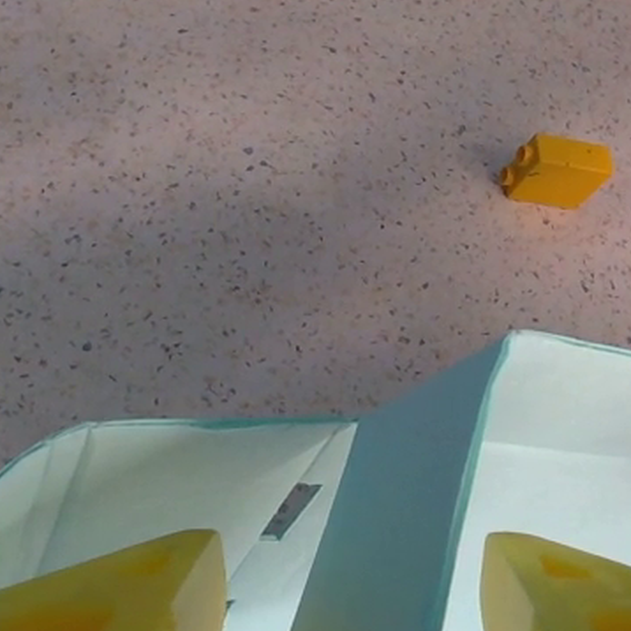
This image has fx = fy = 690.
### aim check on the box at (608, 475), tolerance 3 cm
No.

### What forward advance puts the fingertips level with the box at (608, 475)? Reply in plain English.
Along where the gripper points, the separation between its tips and the box at (608, 475) is 43 mm.

